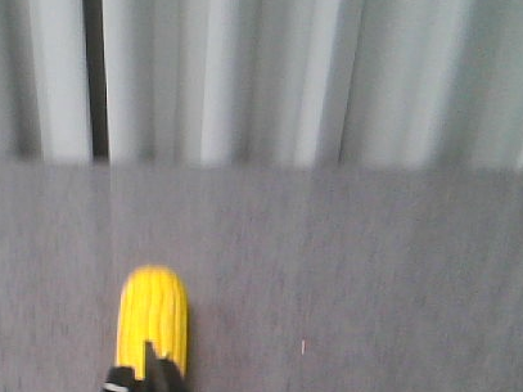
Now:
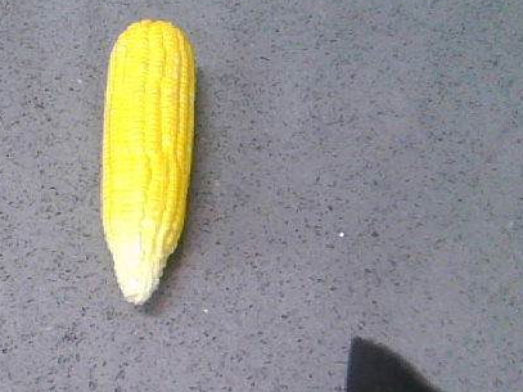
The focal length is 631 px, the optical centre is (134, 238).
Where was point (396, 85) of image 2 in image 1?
[345, 317]
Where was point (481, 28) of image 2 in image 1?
[409, 276]
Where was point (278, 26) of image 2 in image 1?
[250, 273]
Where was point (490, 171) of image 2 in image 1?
[425, 383]
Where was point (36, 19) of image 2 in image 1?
[63, 268]
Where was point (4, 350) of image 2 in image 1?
out of view
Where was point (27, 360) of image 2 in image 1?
out of view
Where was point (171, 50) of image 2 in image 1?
[168, 288]
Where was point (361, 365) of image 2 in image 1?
on the gripper
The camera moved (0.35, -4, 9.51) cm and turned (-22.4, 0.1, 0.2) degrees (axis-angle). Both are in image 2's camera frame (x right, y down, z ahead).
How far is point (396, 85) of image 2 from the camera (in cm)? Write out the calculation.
In image 1: (345, 317)
Lens distortion: small
With the camera's turn undone = (345, 317) rotated by (22.4, -0.1, -0.2) degrees = (350, 65)
Disparity in x = 350 - 396 = -46 px
Pixels from centre = 350 - 134 = 216 px
Depth = (focal length * move right - pixels from centre * move ahead) / disparity = (631 * 0.35 - 216 * 9.51) / (-46) = (220.85 - 2054.16) / (-46) = -1833.31 / (-46) = 39.9 cm
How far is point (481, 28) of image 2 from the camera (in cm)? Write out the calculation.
In image 1: (409, 276)
Lens distortion: small
With the camera's turn undone = (409, 276) rotated by (22.4, -0.1, -0.2) degrees = (423, 20)
Disparity in x = 423 - 481 = -58 px
Pixels from centre = 423 - 134 = 289 px
Depth = (focal length * move right - pixels from centre * move ahead) / disparity = (631 * 0.35 - 289 * 9.51) / (-58) = (220.85 - 2748.39) / (-58) = -2527.54 / (-58) = 43.6 cm
